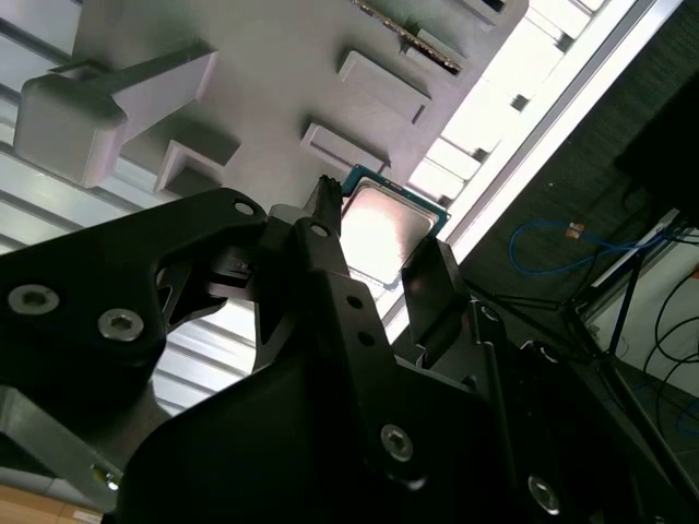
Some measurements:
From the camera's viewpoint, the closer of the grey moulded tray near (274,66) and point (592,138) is the grey moulded tray near (274,66).
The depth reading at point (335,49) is 10 in.
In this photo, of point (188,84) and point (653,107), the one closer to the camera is point (188,84).
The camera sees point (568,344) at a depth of 57 in.
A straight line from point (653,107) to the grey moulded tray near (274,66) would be 47 in long.
